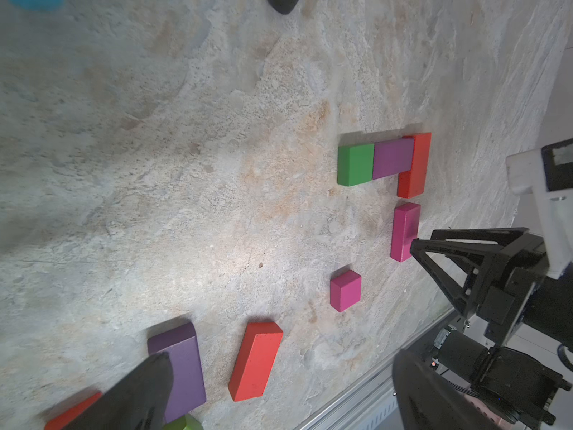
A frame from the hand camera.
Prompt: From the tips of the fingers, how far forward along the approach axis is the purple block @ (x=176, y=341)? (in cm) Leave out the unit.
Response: 4.6

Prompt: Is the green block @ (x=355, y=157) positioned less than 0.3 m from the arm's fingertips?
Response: Yes.

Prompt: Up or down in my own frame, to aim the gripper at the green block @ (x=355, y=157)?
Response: up

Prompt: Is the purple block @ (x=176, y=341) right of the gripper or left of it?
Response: left

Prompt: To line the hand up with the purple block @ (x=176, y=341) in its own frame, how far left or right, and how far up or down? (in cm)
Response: left: 6.9, down: 4.6

